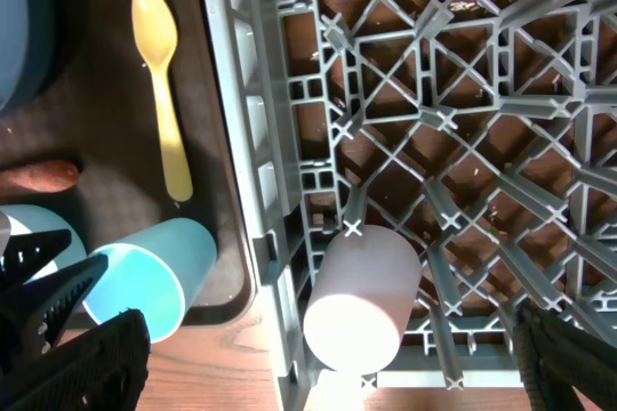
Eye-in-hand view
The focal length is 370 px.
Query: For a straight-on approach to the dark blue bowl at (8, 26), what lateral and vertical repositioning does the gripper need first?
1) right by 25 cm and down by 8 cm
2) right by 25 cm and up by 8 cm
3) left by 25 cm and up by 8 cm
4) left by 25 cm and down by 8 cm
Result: 3)
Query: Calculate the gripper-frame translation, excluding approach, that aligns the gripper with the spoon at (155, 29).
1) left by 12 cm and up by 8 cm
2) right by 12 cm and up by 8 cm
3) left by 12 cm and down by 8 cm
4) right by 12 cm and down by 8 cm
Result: 1)
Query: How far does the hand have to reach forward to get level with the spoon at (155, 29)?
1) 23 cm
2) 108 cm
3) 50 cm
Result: 1)
